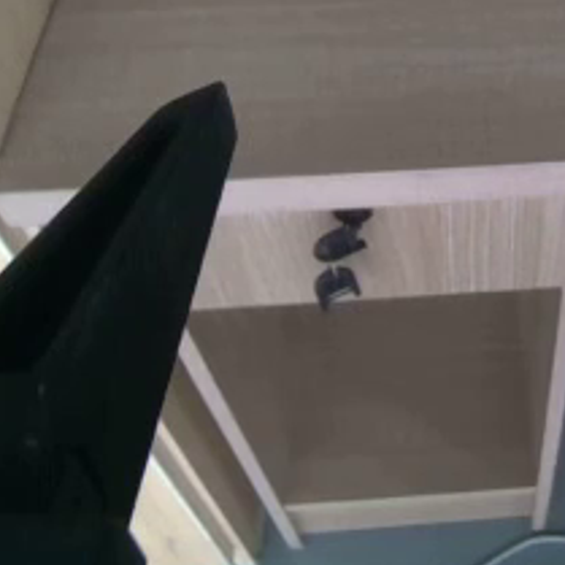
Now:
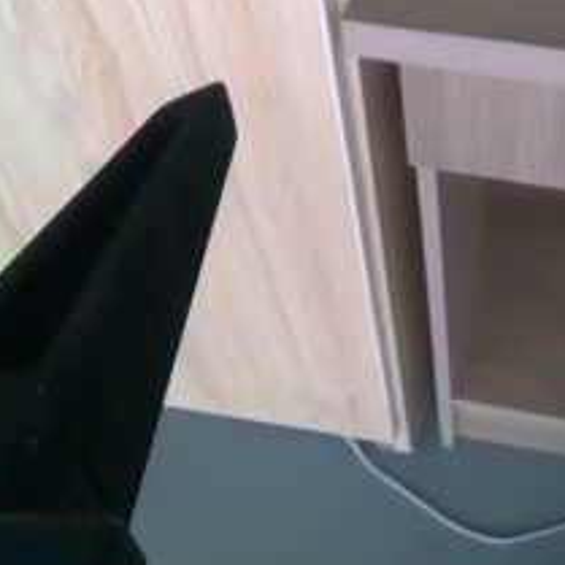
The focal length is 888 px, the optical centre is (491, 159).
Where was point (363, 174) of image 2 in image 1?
hidden
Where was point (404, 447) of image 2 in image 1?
[247, 564]
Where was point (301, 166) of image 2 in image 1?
hidden
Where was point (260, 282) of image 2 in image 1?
hidden
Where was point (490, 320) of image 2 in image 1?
[312, 406]
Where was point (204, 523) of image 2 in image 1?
out of view
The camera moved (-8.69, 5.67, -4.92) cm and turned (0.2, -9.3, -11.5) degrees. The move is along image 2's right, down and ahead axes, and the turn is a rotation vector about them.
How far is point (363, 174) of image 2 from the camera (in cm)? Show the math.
Same point in image 1: hidden, so can't triangulate
Depth by eye ≈ 64.8 cm
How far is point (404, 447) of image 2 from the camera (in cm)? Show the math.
Same point in image 1: (247, 564)
Lens distortion: small
Corrected for the turn = (247, 564) rotated by (-0.2, 9.3, 11.5) degrees = (323, 512)
Shift in x = 323 - 404 = -81 px
Pixels from centre = 323 - 491 = -168 px
Depth = (focal length * move right - pixels from centre * move ahead) / shift = (888 * (-8.69) - (-168) * (-4.92)) / (-81) = (-7716.72 - 826.56) / (-81) = -8543.28 / (-81) = 105.5 cm
